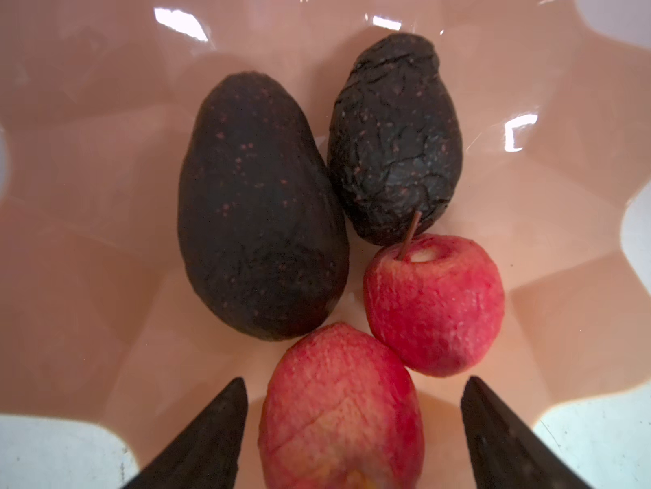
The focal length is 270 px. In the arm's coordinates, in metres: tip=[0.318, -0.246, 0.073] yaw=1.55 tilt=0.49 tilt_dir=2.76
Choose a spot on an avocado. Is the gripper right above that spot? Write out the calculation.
Avocado: at (259, 214)
Where the gripper would land: (349, 398)
Error right in the picture ≈ -0.030 m
Error up in the picture ≈ 0.058 m
Picture right, in the arm's axes = (cos(yaw), sin(yaw)) = (cos(1.55), sin(1.55)) = (0.021, 1.000)
Picture up, in the arm's axes = (-sin(yaw), cos(yaw)) = (-1.000, 0.021)
Move = error right · picture right + error up · picture up = -0.030 · (0.021, 1.000) + 0.058 · (-1.000, 0.021) = (-0.059, -0.029) m
Target = tip + move = (0.318, -0.246) + (-0.059, -0.029) = (0.259, -0.275) m
Distance to move = √((-0.059)² + (-0.029)²) = 0.066 m
Lined up (within 0.02 m)? 0.066 ≥ 0.02, so no
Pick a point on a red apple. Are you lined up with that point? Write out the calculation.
Red apple: at (340, 432)
Where the gripper would land: (349, 398)
Error right in the picture ≈ -0.005 m
Error up in the picture ≈ -0.002 m
Picture right, in the arm's axes = (cos(yaw), sin(yaw)) = (cos(1.55), sin(1.55)) = (0.021, 1.000)
Picture up, in the arm's axes = (-sin(yaw), cos(yaw)) = (-1.000, 0.021)
Move = error right · picture right + error up · picture up = -0.005 · (0.021, 1.000) + (-0.002) · (-1.000, 0.021) = (0.002, -0.005) m
Target = tip + move = (0.318, -0.246) + (0.002, -0.005) = (0.320, -0.251) m
Distance to move = √(0.002² + (-0.005)²) = 0.005 m
Lined up (within 0.02 m)? 0.005 < 0.02, so yes
